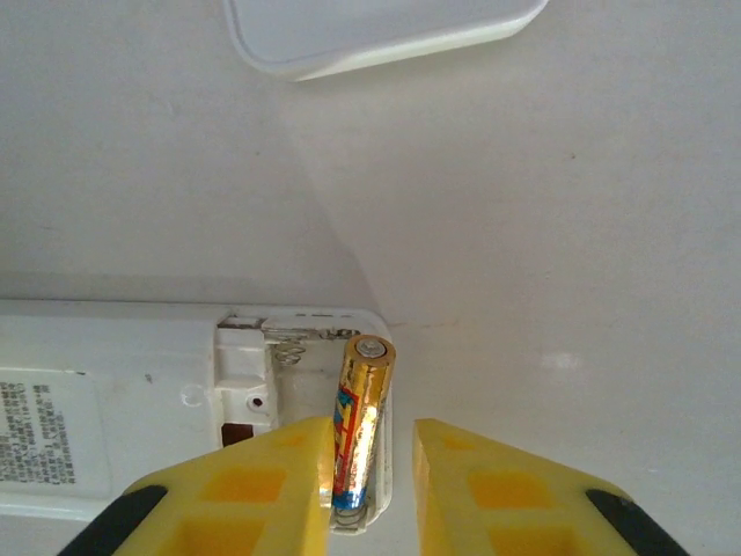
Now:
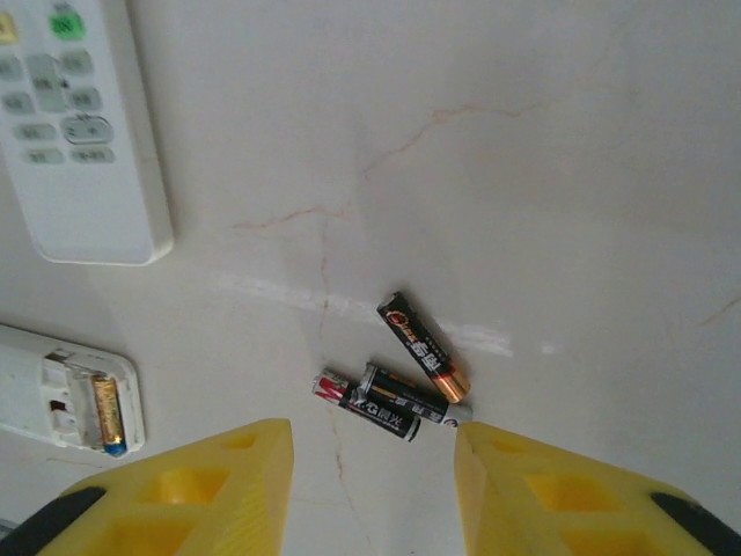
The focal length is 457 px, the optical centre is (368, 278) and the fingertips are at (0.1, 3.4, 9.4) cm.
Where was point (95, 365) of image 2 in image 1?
[324, 324]
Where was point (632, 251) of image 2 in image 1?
out of view
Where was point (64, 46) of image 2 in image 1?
out of view
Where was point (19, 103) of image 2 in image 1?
out of view
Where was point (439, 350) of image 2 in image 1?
out of view
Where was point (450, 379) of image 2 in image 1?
out of view
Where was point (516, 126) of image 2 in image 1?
out of view
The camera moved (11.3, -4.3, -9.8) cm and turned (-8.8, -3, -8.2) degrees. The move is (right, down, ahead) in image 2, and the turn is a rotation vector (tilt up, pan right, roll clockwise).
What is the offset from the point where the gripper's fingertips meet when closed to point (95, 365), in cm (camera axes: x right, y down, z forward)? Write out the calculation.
In image 1: (324, 324)
Lens distortion: small
Without the rotation = (324, 324) rotated by (8.8, 3, 8.2) degrees = (347, 249)
Shift in x = 347 - 95 = 252 px
Pixels from centre = 347 - 368 = -21 px
Depth = (focal length * move right - pixels from centre * move ahead) / shift = (457 * 11.3 - (-21) * (-9.8)) / 252 = (5164.1 - 205.8) / 252 = 4958.3 / 252 = 19.7 cm
Right of the camera: about -12.0 cm
Down from the camera: about 3.8 cm
Offset = (right, down, depth) - fingertips = (-12.0, 3.8, 19.7) - (0.1, 3.4, 9.4) = (-12.1, 0.4, 10.3) cm
Between the fingers? no
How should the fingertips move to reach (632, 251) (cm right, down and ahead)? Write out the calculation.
In image 1: out of view, so can't triangulate
Depth by eye: about 13.6 cm
Right of the camera = (x - centre x) * depth / focal length = (632 - 368) * 13.6 / 457 = 7.9 cm
Down from the camera = (y - centre y) * depth / focal length = (251 - 278) * 13.6 / 457 = -0.8 cm
Offset = (right, down, depth) - fingertips = (7.9, -0.8, 13.6) - (0.1, 3.4, 9.4) = (7.8, -4.2, 4.2) cm
Between the fingers? no
